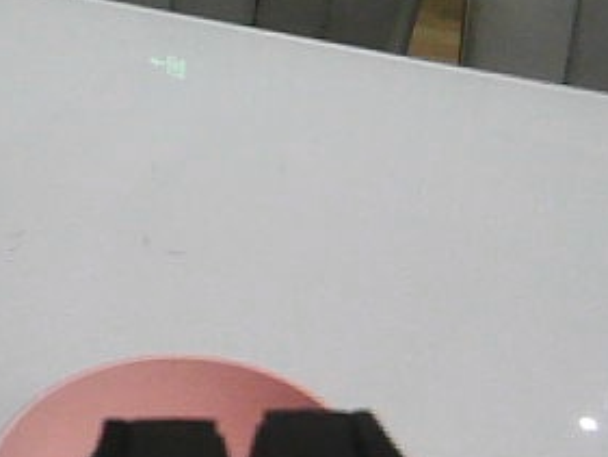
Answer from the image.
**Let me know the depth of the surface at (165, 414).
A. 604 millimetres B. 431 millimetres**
B

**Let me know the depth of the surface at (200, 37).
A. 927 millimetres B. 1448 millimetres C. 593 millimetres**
A

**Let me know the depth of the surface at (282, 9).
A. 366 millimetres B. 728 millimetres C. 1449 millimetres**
C

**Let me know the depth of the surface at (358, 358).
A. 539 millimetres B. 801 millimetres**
A

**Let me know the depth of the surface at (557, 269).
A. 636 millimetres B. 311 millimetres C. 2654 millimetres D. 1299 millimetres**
A

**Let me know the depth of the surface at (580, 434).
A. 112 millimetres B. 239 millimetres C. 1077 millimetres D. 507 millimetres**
D

